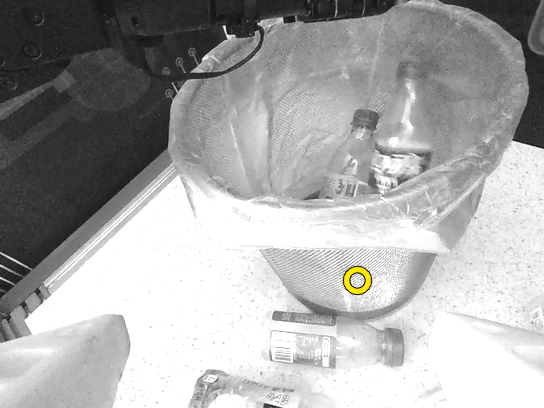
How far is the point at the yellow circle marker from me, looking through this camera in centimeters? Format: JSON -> {"result_cm": 29.8}
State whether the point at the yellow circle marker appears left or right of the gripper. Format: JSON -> {"result": "right"}
